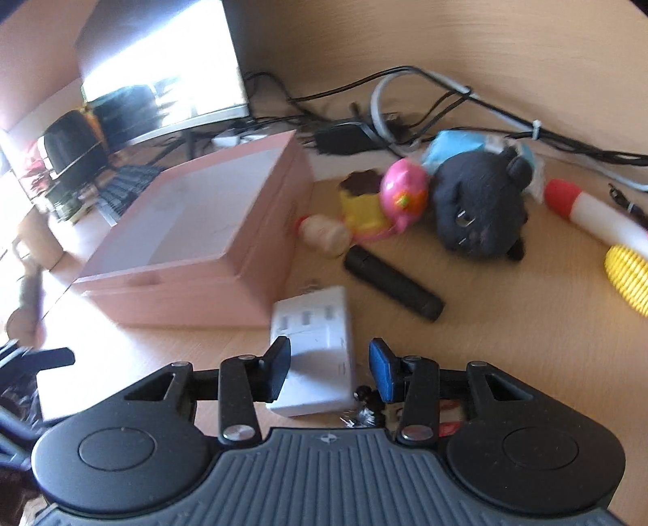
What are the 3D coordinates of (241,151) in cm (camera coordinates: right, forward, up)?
(-9.8, 31.0, 13.6)

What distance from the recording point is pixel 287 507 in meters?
0.037

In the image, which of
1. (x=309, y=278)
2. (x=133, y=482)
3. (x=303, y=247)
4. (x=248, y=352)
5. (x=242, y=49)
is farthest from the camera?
(x=242, y=49)

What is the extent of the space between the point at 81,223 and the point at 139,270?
655 millimetres

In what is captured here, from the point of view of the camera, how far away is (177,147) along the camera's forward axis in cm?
60.6

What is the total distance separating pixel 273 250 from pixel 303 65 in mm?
334

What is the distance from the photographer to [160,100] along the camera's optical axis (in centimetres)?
40.1

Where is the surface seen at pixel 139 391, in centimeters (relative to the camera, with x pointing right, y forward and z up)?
(-5.2, 6.7, -3.3)

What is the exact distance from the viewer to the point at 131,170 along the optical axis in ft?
1.700

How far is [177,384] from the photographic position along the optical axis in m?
0.072

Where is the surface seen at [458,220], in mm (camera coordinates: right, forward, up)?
(77, 169, 32)

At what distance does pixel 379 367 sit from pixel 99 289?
238 millimetres

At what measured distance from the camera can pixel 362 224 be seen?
235 mm

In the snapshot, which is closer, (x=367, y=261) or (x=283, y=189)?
(x=367, y=261)

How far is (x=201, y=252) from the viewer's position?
0.953 ft

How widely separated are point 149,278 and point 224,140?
0.406 metres

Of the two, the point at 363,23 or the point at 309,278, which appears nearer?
the point at 309,278

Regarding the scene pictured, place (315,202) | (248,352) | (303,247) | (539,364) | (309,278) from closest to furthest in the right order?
(539,364) → (248,352) → (309,278) → (303,247) → (315,202)

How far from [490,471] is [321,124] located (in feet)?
1.474

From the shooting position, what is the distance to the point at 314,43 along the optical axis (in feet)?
1.101

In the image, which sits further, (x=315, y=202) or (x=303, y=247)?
(x=315, y=202)

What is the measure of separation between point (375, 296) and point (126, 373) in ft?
0.718

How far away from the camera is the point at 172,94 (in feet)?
1.227
